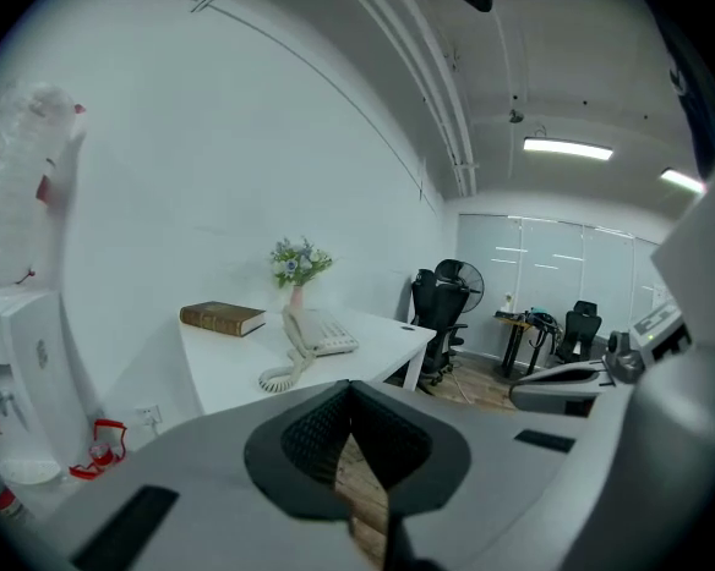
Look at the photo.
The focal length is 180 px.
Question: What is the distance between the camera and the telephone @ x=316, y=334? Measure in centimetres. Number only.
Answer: 42.5

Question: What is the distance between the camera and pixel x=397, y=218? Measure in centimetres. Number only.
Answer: 168.3

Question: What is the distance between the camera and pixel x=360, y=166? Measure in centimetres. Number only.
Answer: 116.0

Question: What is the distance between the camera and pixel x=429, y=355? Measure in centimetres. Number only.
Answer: 137.4

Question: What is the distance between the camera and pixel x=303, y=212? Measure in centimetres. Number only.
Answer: 85.3

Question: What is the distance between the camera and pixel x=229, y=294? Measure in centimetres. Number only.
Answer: 62.1

